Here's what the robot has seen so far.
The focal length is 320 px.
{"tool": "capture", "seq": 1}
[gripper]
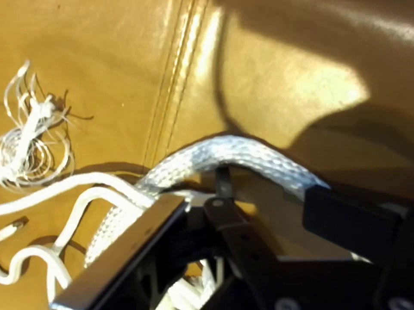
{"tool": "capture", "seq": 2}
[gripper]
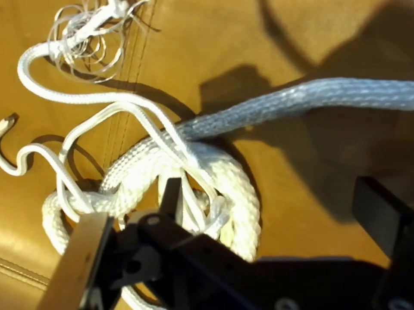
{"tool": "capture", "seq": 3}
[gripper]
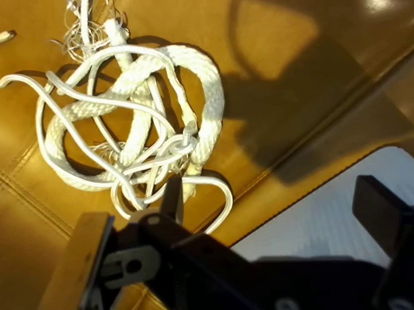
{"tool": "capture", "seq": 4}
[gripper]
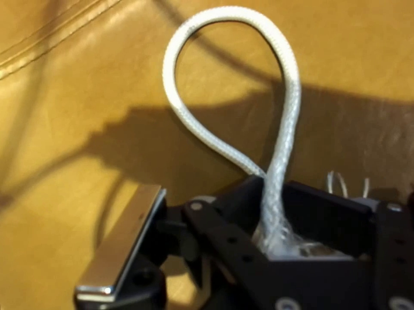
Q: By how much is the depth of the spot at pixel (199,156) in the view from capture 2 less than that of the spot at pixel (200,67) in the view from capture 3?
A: 76 mm
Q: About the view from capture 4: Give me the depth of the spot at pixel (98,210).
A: 164 mm
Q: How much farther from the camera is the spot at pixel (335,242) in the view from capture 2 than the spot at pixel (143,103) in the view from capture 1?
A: 34 mm
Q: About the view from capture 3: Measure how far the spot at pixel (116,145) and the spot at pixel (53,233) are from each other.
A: 136 mm
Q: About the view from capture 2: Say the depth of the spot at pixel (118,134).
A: 230 mm
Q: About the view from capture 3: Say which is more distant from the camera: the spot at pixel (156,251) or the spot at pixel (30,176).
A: the spot at pixel (30,176)
